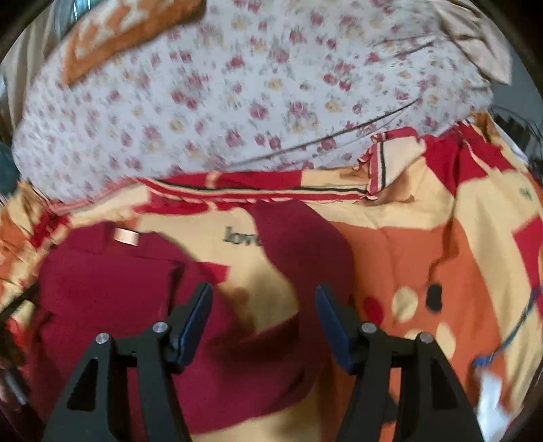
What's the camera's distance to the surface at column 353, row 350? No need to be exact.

7 centimeters.

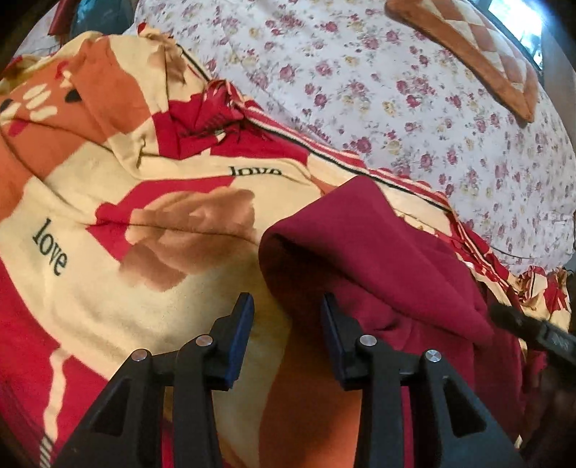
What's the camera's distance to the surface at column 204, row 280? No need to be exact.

12 centimeters.

